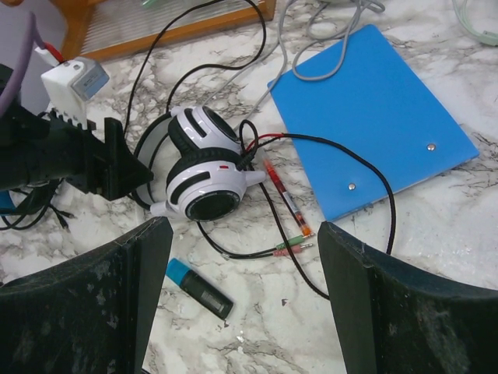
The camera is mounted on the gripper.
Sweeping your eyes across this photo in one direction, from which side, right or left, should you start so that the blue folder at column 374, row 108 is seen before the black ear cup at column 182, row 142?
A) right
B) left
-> A) right
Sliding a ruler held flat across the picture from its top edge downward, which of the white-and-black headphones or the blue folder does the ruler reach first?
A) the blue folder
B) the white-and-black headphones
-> A) the blue folder
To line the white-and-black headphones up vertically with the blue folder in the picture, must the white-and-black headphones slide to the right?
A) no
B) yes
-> B) yes
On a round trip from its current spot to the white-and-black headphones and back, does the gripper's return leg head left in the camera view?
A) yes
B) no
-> B) no
